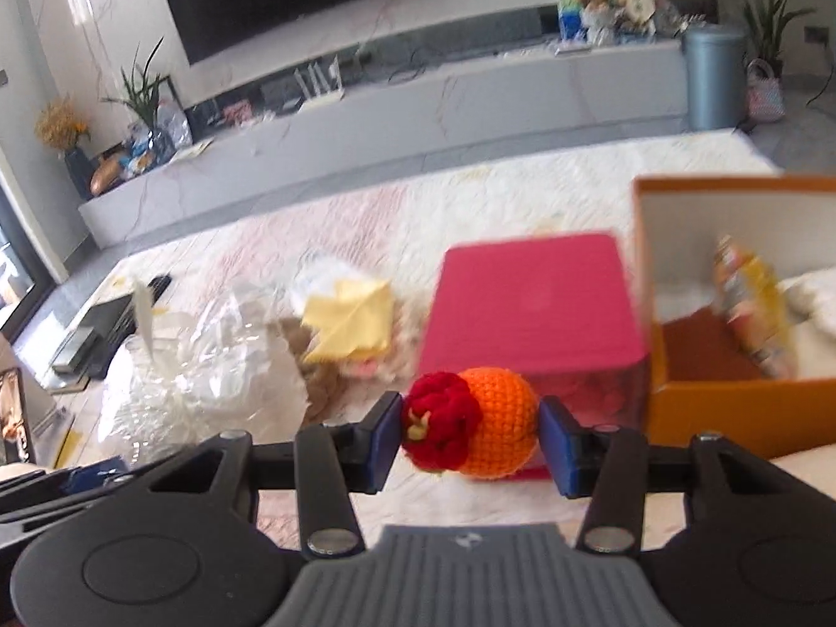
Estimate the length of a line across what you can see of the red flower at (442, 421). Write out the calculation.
Actual size ≈ 2.8 cm
Endpoints: (442, 371), (442, 470)
Size in pixels = 470 - 371 = 99 px
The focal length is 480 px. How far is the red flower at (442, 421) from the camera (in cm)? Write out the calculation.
Depth = focal length · actual size / size in pixels = 480 · 2.8 / 99 = 13.6 cm
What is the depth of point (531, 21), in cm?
180.1
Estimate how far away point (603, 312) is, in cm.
25.3
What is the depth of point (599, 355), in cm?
23.2
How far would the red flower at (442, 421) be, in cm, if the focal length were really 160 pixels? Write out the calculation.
Depth = focal length · actual size / size in pixels = 160 · 2.8 / 99 = 4.5 cm
